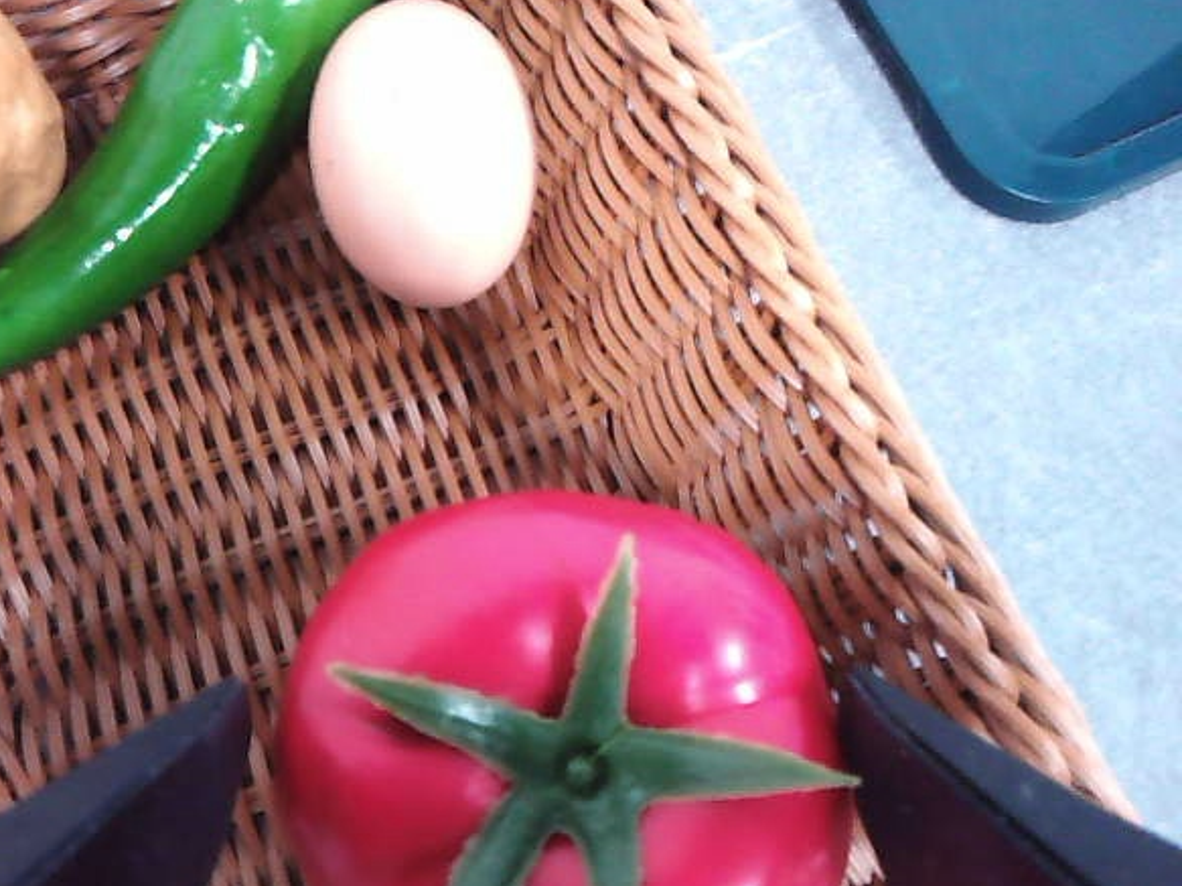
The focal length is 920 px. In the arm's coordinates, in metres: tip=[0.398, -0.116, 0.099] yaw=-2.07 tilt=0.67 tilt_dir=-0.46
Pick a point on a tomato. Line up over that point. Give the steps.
Tomato: at (564, 743)
Where the gripper would land: (555, 698)
Gap right in the picture ≈ 0.001 m
Gap up in the picture ≈ -0.006 m
Picture right, in the arm's axes = (cos(yaw), sin(yaw)) = (cos(-2.07), sin(-2.07)) = (-0.479, -0.878)
Picture up, in the arm's axes = (-sin(yaw), cos(yaw)) = (0.878, -0.479)
Move = gap right × picture right + gap up × picture up = 0.001 × (-0.479, -0.878) + (-0.006) × (0.878, -0.479) = (-0.006, 0.002) m
Target = tip + move = (0.398, -0.116) + (-0.006, 0.002) = (0.392, -0.114) m
Length of the move = √((-0.006)² + 0.002²) = 0.006 m
Lined up to begin with (within 0.02 m)? 0.006 < 0.02, so yes
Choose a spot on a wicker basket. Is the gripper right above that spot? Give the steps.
Wicker basket: at (777, 457)
Where the gripper would land: (555, 698)
Gap right in the picture ≈ 0.037 m
Gap up in the picture ≈ 0.041 m
Picture right, in the arm's axes = (cos(yaw), sin(yaw)) = (cos(-2.07), sin(-2.07)) = (-0.479, -0.878)
Picture up, in the arm's axes = (-sin(yaw), cos(yaw)) = (0.878, -0.479)
Move = gap right × picture right + gap up × picture up = 0.037 × (-0.479, -0.878) + 0.041 × (0.878, -0.479) = (0.018, -0.052) m
Target = tip + move = (0.398, -0.116) + (0.018, -0.052) = (0.416, -0.168) m
Length of the move = √(0.018² + (-0.052)²) = 0.055 m
Lined up (within 0.02 m)? 0.055 ≥ 0.02, so no
